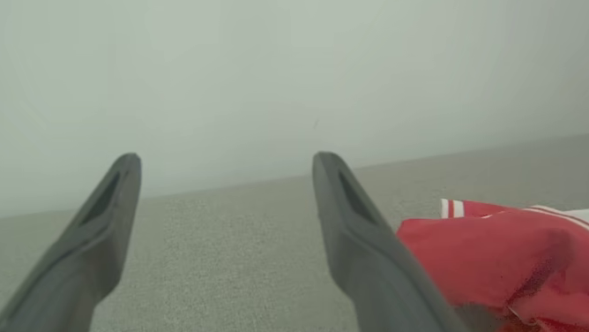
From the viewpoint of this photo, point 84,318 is 7.2 cm away.
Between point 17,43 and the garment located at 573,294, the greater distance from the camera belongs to point 17,43.
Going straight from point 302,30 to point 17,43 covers 36.0 cm.
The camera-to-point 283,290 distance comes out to 30.5 cm.
